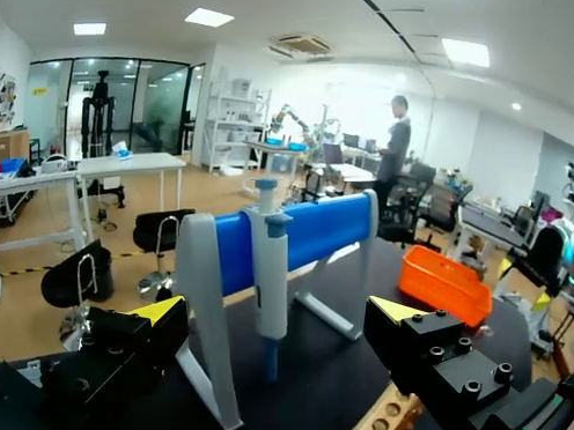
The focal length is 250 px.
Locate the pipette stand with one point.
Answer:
(293, 234)

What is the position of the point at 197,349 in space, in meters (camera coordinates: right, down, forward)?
(-0.144, 0.222, 0.340)

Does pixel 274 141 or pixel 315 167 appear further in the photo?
pixel 274 141

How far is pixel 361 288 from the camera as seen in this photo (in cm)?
39.7

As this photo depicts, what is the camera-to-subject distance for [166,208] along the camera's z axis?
265.2 cm

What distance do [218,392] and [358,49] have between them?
4386 millimetres

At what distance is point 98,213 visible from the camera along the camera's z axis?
2051 mm

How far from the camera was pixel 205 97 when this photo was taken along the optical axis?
4.187 m

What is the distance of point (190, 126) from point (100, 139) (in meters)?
3.399

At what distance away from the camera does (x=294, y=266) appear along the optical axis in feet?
0.843

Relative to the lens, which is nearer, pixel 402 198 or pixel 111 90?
pixel 402 198

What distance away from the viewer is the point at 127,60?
3.666m

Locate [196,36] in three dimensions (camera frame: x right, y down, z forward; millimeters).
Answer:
(-1618, -3274, 3389)

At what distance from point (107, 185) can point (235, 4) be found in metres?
2.750

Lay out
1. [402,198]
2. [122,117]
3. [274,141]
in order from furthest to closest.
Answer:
[122,117], [274,141], [402,198]

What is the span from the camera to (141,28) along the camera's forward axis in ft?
8.802

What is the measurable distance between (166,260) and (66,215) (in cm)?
153.9

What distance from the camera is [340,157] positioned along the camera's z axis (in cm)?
250.3
